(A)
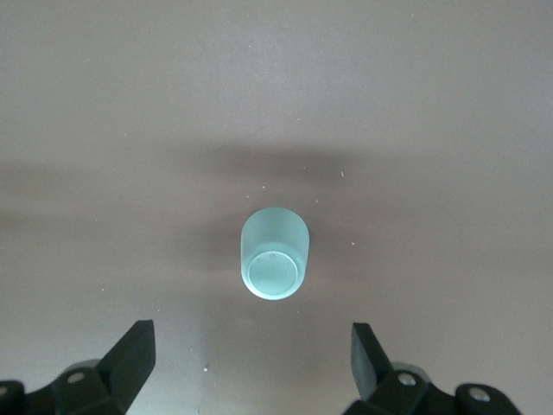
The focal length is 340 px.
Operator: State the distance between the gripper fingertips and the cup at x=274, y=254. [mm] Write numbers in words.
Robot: one hundred twenty-eight millimetres
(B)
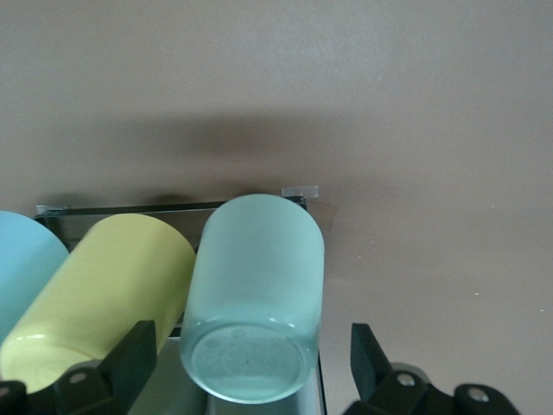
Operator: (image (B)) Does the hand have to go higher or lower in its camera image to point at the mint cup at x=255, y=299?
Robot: up
